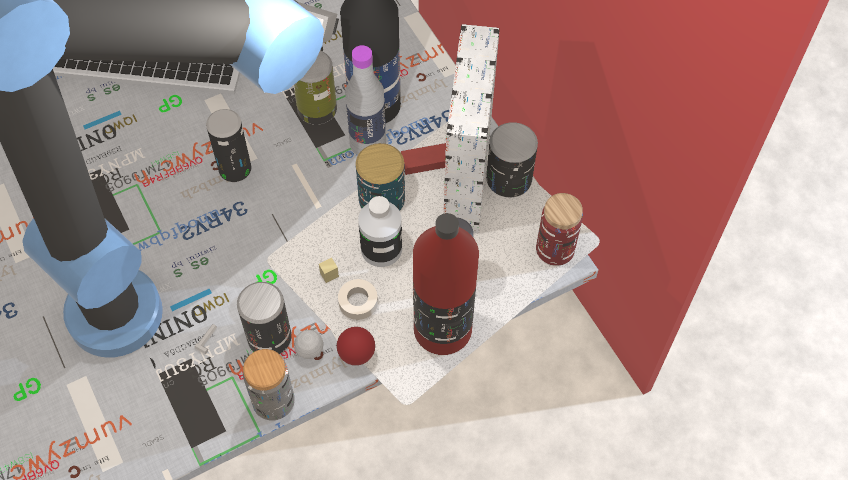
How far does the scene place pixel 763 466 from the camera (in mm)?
2424

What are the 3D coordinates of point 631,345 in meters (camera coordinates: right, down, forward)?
(0.437, 0.222, 2.441)

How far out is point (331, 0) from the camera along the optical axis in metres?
2.055

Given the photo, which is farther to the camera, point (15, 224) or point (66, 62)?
point (66, 62)

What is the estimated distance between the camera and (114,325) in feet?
5.540

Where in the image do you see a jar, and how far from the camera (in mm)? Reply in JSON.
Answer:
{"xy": [559, 229], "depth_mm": 1697}

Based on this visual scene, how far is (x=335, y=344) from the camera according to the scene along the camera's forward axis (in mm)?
1725

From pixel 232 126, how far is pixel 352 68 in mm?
209

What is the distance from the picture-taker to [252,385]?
1.563 metres

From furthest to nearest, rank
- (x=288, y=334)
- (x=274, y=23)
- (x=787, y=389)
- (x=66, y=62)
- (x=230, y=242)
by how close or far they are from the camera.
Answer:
1. (x=787, y=389)
2. (x=66, y=62)
3. (x=230, y=242)
4. (x=288, y=334)
5. (x=274, y=23)

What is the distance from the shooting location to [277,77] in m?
1.381

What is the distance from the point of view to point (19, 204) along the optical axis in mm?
1844

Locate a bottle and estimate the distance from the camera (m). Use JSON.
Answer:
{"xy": [364, 103], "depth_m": 1.765}

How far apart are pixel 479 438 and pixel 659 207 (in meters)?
0.697

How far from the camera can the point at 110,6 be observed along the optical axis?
1.229 m

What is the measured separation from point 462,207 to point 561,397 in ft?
2.856

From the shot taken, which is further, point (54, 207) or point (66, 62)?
point (66, 62)

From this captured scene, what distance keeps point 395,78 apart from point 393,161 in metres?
0.164

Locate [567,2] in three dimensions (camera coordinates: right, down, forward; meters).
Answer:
(0.251, -0.415, 2.026)
